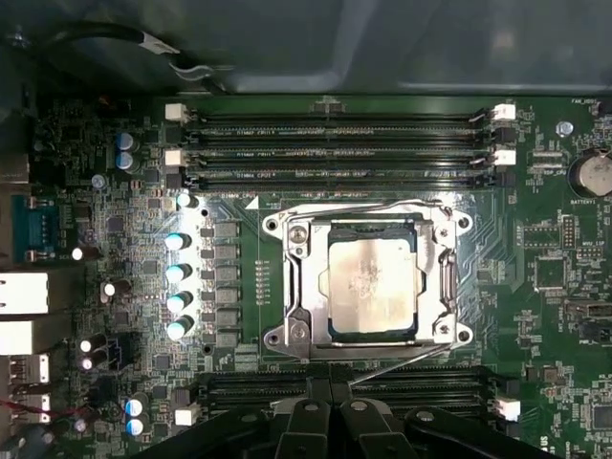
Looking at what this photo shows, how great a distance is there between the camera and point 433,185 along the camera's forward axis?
0.612 feet

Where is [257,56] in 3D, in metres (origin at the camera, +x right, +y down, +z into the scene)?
(-0.020, -0.074, 0.157)

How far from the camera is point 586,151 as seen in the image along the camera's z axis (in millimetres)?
188

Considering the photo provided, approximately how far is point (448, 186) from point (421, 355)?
0.278ft

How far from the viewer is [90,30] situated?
0.406 ft

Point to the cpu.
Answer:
(371,284)

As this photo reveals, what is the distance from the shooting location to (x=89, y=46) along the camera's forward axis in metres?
0.135

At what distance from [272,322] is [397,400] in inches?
2.87

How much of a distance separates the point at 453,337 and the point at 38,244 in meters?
0.202

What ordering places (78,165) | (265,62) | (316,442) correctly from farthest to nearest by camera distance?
1. (78,165)
2. (265,62)
3. (316,442)

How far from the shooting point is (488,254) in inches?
7.47

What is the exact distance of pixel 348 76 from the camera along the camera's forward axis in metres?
0.172

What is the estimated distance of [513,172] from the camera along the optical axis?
7.46 inches

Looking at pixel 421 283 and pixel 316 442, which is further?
pixel 421 283

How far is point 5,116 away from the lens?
0.436 feet

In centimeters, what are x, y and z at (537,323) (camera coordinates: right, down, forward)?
(11.9, 4.6, 19.1)

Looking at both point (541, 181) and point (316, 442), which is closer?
point (316, 442)

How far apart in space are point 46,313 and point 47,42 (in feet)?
0.358
